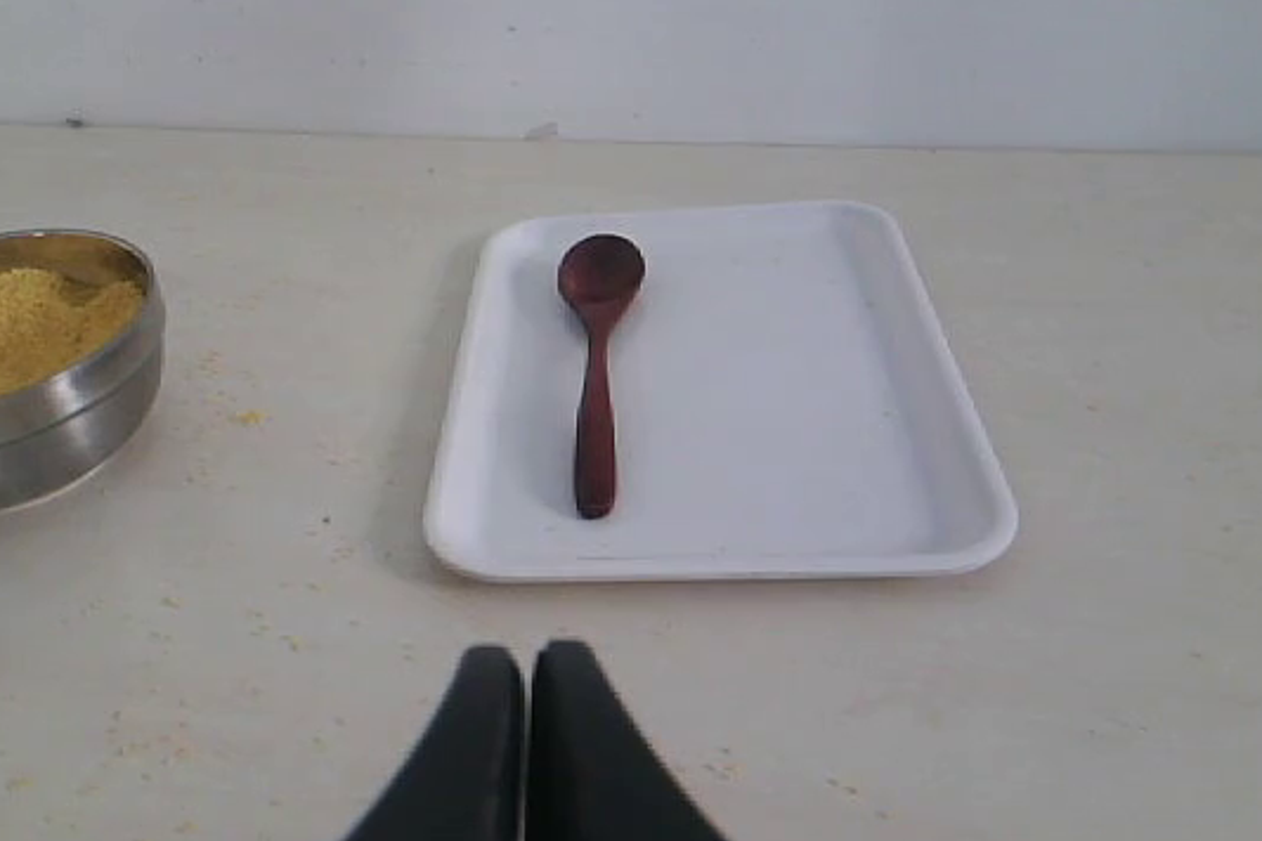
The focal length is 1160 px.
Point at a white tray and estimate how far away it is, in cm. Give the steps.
Location: (804, 440)
Edges: (449, 397), (962, 386)
Span in the image = √((962 − 449)² + (397 − 386)²) = 513 px
True span ≈ 19.7 cm
Distance from the camera = focal length × true span ÷ span in the image = 1160 × 19.7 ÷ 513 = 44.5 cm
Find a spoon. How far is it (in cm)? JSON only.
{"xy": [603, 265], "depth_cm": 52.9}
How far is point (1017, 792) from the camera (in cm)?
30.9
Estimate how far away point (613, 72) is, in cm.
65.6
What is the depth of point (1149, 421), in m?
0.430
